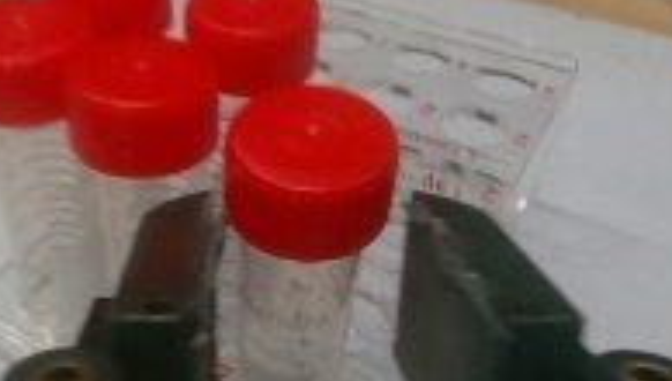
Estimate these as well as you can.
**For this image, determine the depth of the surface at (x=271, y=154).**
0.087 metres.

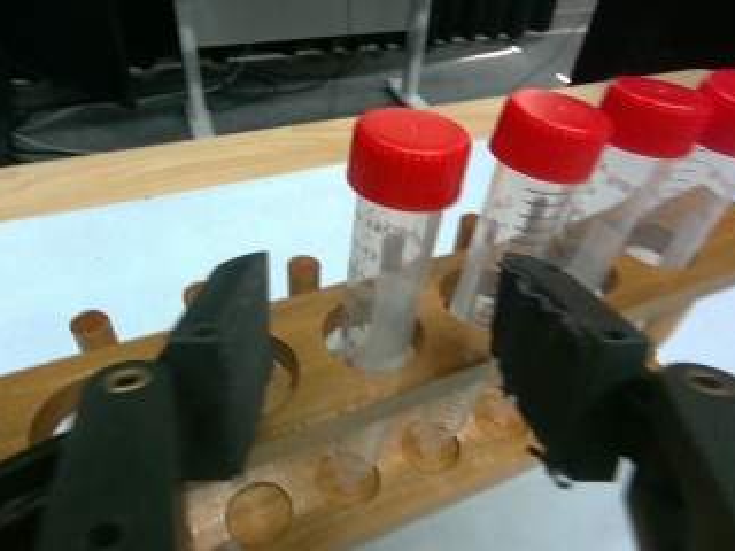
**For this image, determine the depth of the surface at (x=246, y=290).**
0.083 metres.

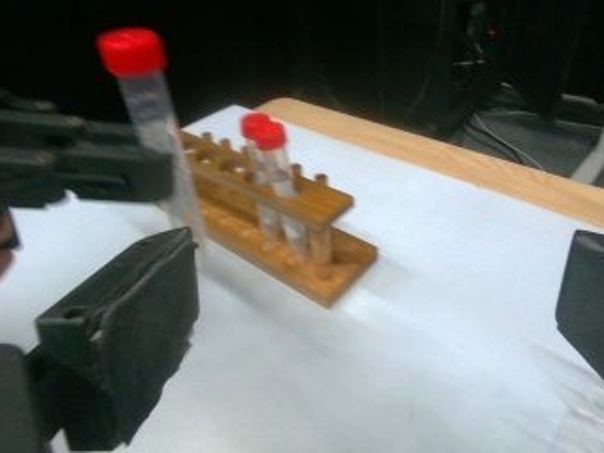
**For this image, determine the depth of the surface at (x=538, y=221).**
0.357 metres.

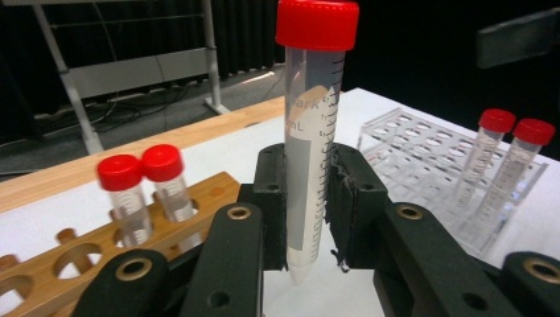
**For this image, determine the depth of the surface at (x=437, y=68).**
0.932 metres.

